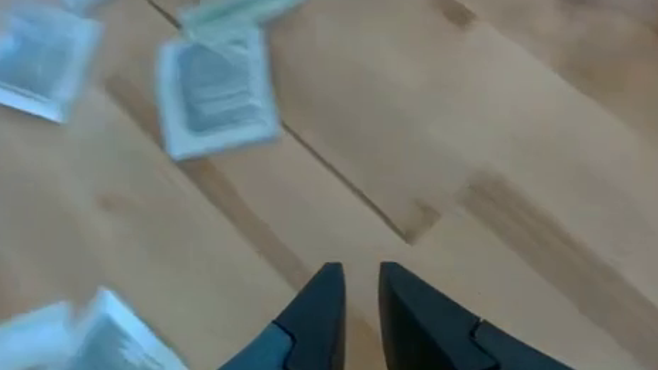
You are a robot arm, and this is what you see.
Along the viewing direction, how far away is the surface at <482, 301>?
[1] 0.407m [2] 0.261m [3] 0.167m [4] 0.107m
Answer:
[3]
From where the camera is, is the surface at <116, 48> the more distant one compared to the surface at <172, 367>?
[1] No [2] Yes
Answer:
[2]
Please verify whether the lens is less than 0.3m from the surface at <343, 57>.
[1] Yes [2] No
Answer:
[1]
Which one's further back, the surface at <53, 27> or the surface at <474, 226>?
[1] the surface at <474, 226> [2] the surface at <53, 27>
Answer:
[2]
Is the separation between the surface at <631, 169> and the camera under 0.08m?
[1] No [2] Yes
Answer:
[1]
